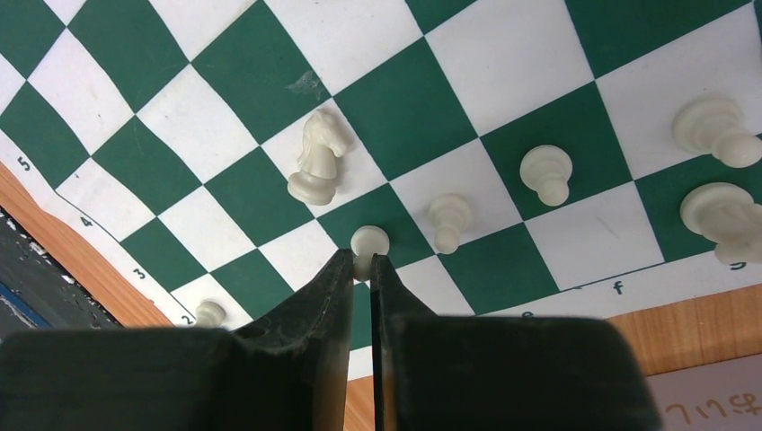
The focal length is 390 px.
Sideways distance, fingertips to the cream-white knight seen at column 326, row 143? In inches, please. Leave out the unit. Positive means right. -0.5
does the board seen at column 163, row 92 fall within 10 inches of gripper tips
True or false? True
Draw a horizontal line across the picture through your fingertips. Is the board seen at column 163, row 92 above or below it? Above
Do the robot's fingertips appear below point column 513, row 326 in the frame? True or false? False
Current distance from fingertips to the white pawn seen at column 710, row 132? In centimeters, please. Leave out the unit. 11.7
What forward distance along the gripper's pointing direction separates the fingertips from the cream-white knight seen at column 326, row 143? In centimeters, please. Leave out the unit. 2.4
